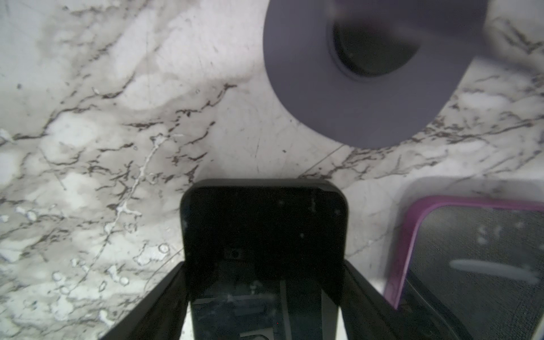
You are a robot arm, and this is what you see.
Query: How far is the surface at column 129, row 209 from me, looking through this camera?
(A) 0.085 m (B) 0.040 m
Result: A
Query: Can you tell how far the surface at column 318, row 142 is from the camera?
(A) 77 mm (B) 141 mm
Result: A
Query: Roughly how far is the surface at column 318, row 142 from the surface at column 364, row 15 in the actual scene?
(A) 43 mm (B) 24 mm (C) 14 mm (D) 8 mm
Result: A
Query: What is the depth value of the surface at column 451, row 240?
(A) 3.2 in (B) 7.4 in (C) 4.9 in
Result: A
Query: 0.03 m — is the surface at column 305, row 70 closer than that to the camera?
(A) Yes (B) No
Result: B
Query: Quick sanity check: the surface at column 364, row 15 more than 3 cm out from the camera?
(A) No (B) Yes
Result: B
